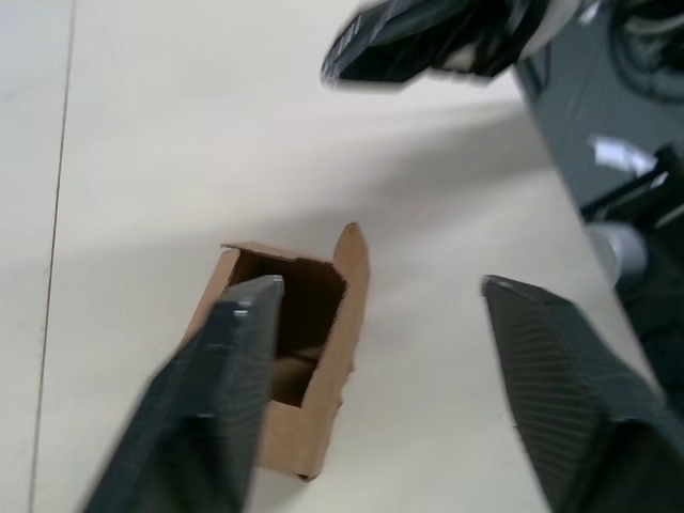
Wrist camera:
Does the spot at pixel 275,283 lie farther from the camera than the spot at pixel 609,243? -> no
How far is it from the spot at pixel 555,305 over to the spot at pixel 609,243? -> approx. 0.403 m
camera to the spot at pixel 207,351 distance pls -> approx. 0.064 m
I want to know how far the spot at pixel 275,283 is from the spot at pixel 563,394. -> approx. 0.058 m
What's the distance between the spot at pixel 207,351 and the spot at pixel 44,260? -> approx. 0.310 m
